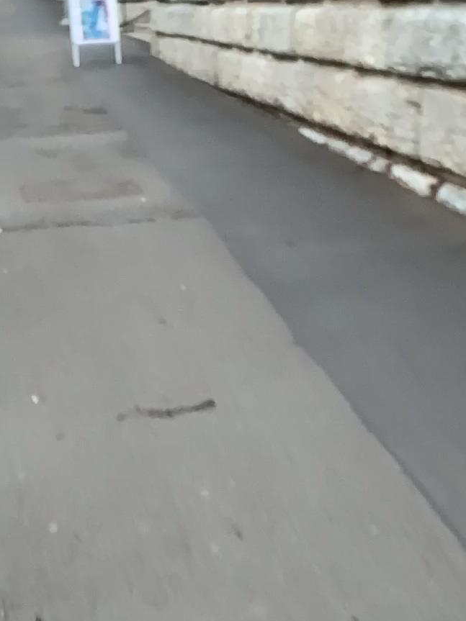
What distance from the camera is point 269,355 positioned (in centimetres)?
423

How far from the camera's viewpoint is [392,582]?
276 cm

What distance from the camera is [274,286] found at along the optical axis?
5.02 m

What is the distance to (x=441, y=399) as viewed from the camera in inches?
150

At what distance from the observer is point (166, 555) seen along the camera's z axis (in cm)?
290

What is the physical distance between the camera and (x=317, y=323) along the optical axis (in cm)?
455

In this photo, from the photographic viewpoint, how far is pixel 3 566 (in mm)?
2872

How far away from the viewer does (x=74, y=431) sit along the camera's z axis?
364cm
